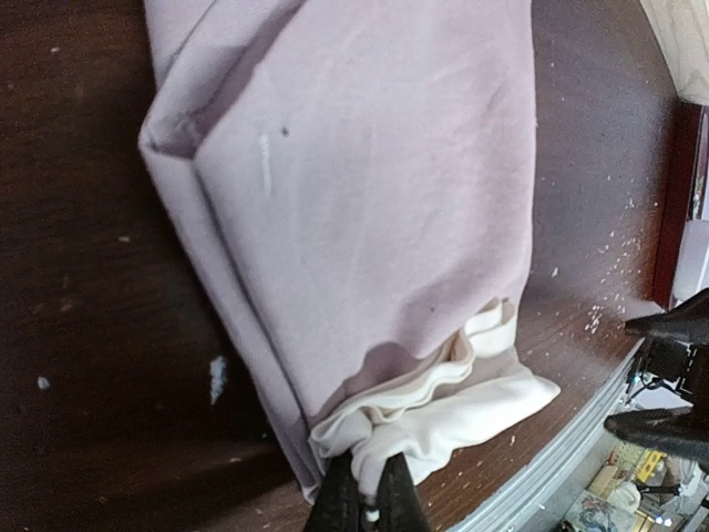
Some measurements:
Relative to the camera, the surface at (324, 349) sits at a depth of 8.0 centimeters.
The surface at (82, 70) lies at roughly 4.1 centimeters from the camera.
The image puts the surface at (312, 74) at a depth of 6.0 centimeters.
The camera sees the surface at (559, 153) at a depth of 12.7 centimeters.
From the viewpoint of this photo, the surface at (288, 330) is 7.3 centimeters away.
